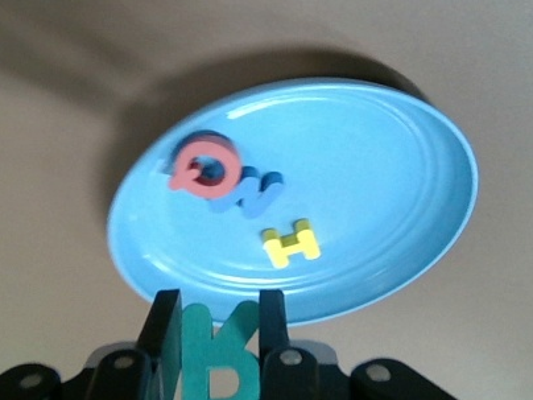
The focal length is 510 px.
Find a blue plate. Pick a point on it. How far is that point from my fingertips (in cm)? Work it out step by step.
Where the fingertips would meet: at (220, 314), depth ~ 16.4 cm
Blue plate: at (375, 165), depth ~ 28.0 cm
Forward = object depth - fingertip depth = 28.0 - 16.4 = 11.6 cm
Right of the fingertips ~ 7.7 cm
Down from the fingertips ~ -4.0 cm
Straight-line distance = sqrt(forward**2 + right**2 + down**2) = sqrt(11.6**2 + 7.7**2 + (-4.0)**2) = 14.5 cm
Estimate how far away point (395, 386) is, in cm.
10.3
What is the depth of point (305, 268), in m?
0.329
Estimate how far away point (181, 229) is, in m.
0.288
